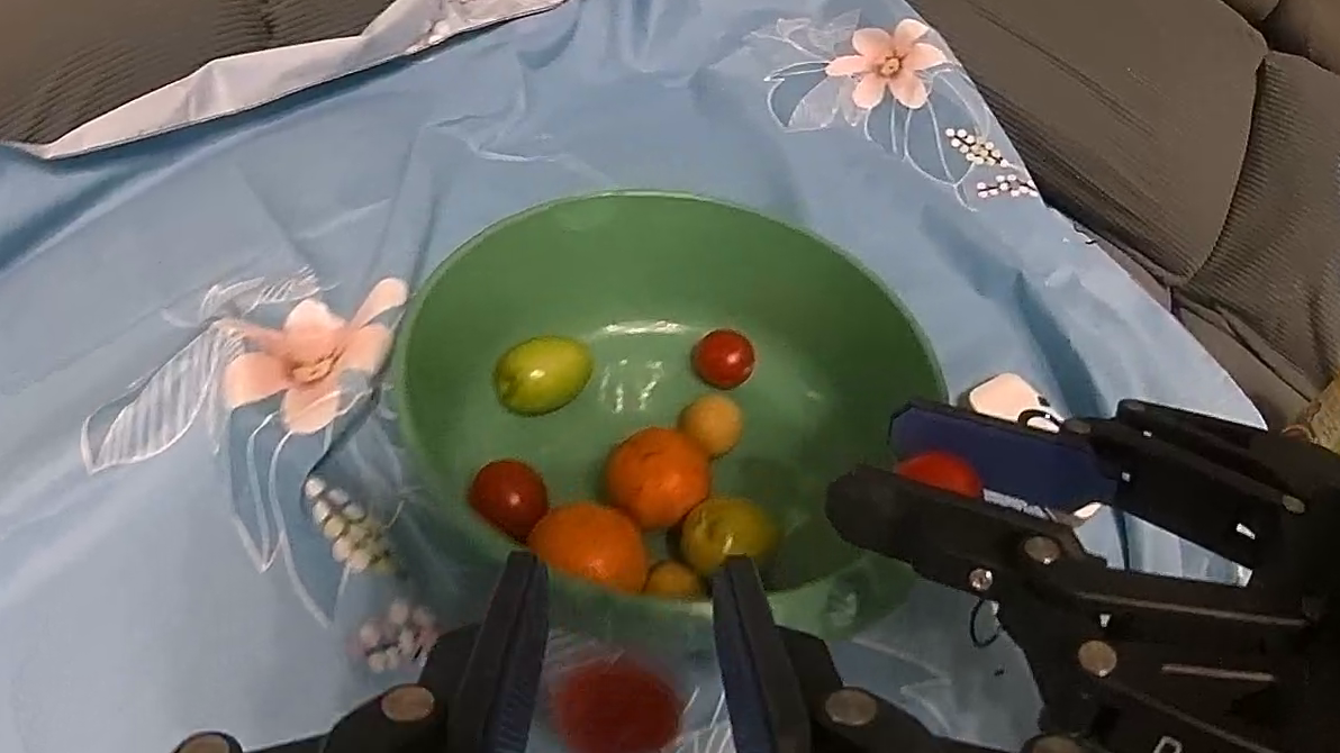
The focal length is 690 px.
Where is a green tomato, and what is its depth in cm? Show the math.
Position in the image: (541, 374)
Opposite edges: (495, 390), (591, 358)
Span in the image = sqrt((591 - 495)^2 + (390 - 358)^2) = 101 px
Actual span: about 4.5 cm
Distance from the camera = focal length * actual span / span in the image = 690 * 4.5 / 101 = 30.7 cm
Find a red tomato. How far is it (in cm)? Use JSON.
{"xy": [510, 497], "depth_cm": 25.7}
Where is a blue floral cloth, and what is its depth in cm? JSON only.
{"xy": [85, 491], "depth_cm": 23.5}
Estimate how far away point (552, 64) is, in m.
0.529
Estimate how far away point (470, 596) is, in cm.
25.3
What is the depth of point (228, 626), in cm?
22.9
